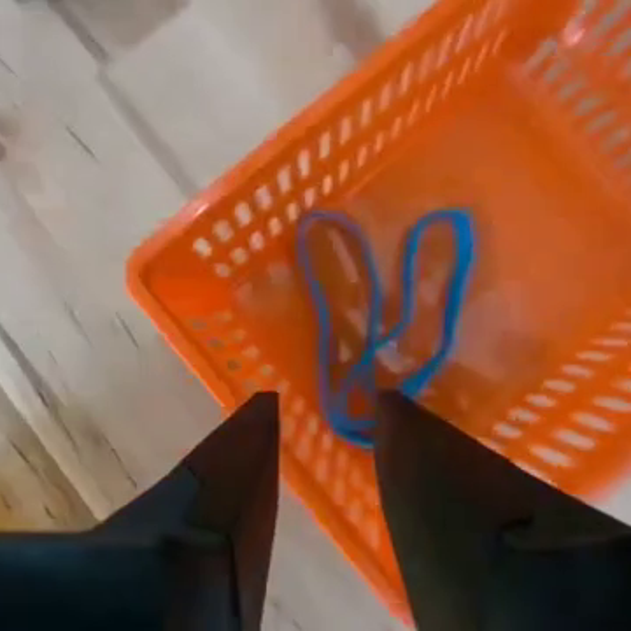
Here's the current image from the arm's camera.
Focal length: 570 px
the orange basket located at (558,265) gripper-relative location (inches; count right and up and forward as positive): (3.1, 0.4, 3.3)
